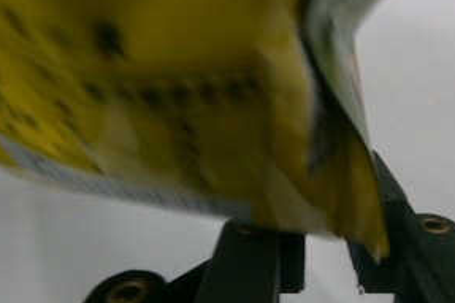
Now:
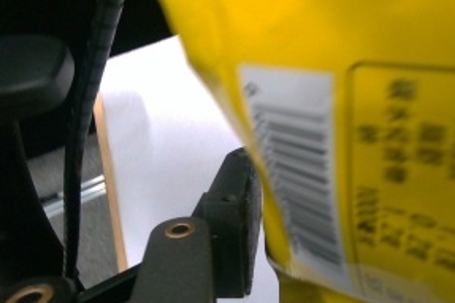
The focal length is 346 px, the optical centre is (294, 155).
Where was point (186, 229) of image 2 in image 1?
on the gripper
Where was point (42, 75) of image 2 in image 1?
out of view
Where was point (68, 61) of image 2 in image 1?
out of view
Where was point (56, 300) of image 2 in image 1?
on the gripper
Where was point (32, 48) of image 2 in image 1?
out of view
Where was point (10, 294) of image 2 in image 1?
on the gripper
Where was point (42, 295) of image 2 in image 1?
on the gripper
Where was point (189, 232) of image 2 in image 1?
on the gripper
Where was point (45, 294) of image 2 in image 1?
on the gripper
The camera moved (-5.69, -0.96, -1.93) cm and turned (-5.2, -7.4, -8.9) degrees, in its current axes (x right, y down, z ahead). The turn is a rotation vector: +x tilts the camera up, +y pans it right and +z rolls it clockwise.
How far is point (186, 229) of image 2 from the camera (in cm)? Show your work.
In image 1: it moves with the camera, so can't triangulate
Depth ≈ 7.9 cm
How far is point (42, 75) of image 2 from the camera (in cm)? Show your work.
In image 1: out of view, so can't triangulate
Depth ≈ 21.0 cm
